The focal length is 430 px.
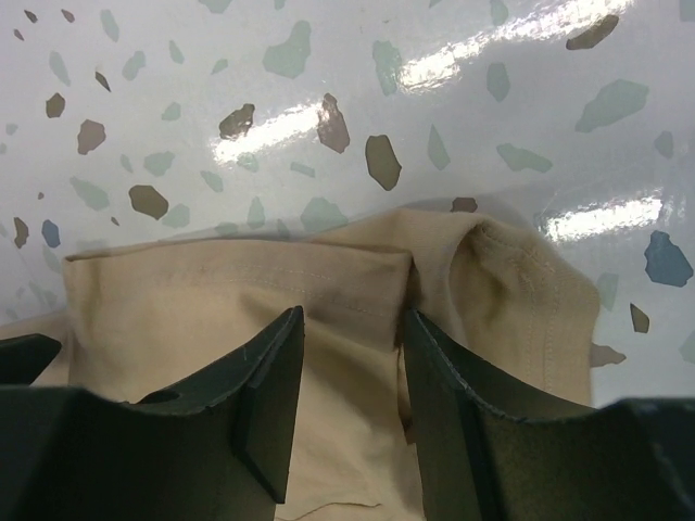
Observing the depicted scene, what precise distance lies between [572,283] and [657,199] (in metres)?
0.038

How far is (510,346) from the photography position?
169 mm

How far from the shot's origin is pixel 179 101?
0.173m

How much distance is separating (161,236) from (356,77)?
0.387 ft

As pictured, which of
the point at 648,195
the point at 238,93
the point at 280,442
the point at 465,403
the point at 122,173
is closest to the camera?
the point at 465,403

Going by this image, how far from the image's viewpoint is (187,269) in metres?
0.179

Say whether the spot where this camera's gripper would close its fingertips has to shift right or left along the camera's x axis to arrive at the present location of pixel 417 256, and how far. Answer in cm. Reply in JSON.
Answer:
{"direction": "right", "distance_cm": 2.2}

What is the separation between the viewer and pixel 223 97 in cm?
16.7

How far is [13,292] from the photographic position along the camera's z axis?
0.816 feet

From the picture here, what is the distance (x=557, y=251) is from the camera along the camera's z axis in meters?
0.153

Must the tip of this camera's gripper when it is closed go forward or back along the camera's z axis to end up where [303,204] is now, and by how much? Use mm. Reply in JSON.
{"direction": "forward", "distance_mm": 25}

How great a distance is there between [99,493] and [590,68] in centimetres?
15.5

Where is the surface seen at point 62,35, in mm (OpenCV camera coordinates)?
(-123, -97, 177)

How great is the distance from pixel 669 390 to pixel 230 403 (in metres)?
0.168

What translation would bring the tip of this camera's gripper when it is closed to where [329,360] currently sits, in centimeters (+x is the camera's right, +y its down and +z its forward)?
(-0.9, 1.8, 1.3)

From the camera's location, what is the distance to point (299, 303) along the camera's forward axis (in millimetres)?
158

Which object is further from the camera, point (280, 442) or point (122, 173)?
point (122, 173)

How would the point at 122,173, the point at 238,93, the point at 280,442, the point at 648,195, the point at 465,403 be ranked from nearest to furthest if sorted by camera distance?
the point at 465,403, the point at 280,442, the point at 648,195, the point at 238,93, the point at 122,173

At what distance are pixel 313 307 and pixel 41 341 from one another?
0.132 meters

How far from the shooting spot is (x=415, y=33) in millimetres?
139

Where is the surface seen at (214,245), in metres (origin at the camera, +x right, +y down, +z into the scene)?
(-0.060, -0.009, 0.182)

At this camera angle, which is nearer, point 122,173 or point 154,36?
point 154,36

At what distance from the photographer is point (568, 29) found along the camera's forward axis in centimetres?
12.8

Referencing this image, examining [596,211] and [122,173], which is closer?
[596,211]

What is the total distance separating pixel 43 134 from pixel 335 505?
0.755 ft

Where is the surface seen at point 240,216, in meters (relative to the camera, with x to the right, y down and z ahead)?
(-0.050, -0.022, 0.185)

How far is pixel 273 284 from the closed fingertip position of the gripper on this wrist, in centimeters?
3.4
